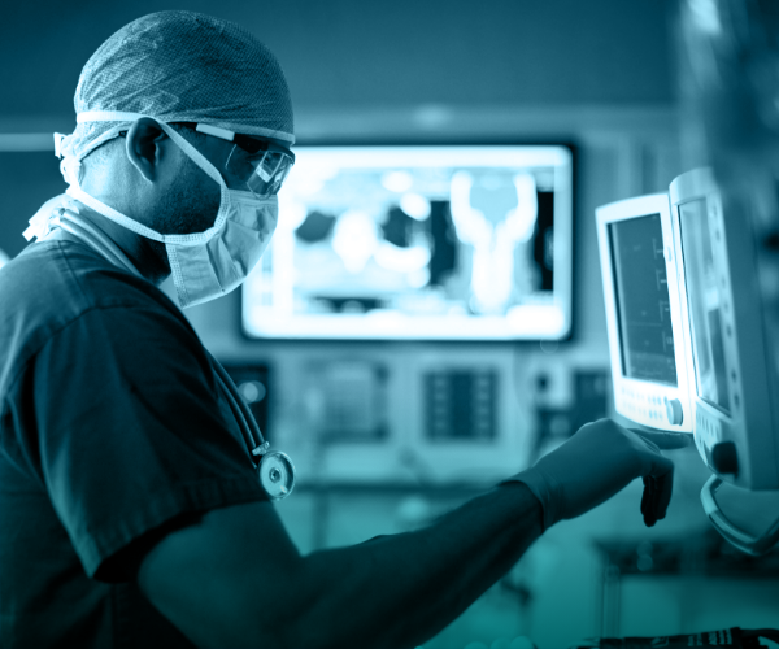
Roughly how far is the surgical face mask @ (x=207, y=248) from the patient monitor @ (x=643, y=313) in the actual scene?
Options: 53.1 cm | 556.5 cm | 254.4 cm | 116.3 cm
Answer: 53.1 cm
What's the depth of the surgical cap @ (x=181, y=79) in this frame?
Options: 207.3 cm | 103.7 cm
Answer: 103.7 cm
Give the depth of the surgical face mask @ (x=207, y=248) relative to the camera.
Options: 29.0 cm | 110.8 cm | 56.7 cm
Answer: 110.8 cm
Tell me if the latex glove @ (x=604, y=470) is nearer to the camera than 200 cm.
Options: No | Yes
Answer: Yes
